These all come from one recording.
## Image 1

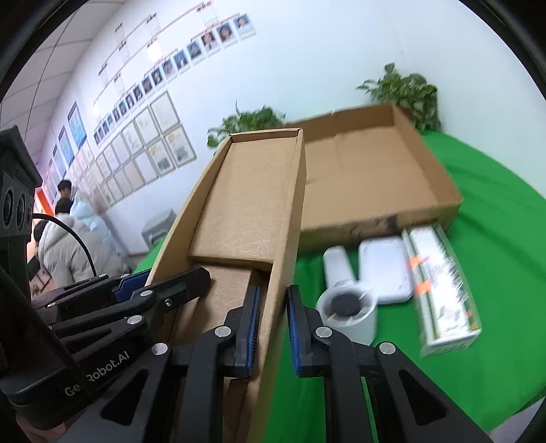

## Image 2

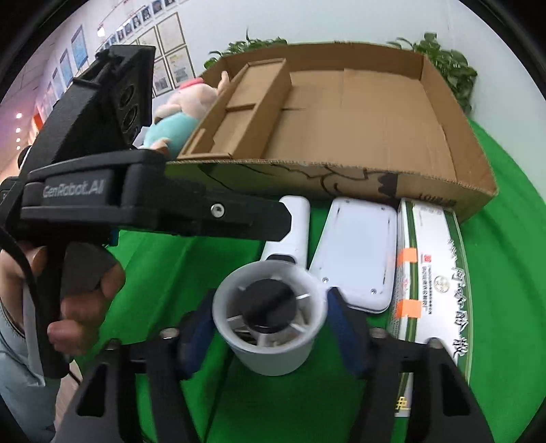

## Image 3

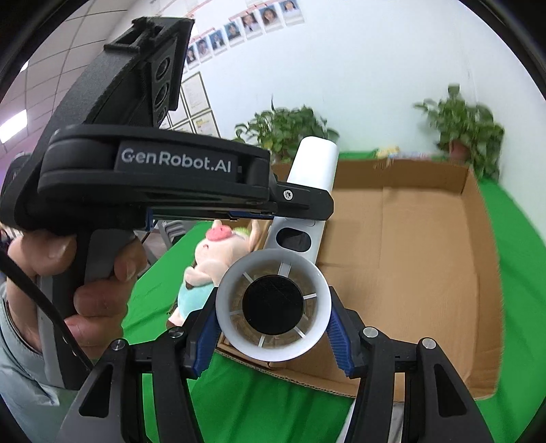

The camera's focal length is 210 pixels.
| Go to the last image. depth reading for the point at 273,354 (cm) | 9.2 |
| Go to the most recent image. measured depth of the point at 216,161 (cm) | 6.3 |
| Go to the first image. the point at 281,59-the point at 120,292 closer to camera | point at 120,292 |
